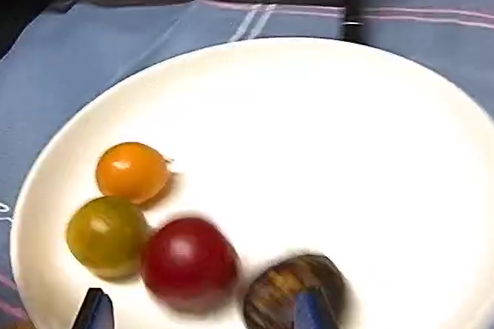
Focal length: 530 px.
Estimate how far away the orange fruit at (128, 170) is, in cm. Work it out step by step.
True span ~ 3.9 cm
Edge pixels: (98, 161), (168, 183)
Span in pixels = sqrt((168 - 98)**2 + (183 - 161)**2) = 73 px
Depth = focal length * true span / span in pixels = 530 * 3.9 / 73 = 28.3 cm
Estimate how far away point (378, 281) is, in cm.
22.9
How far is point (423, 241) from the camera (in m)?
0.238
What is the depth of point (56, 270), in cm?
25.1
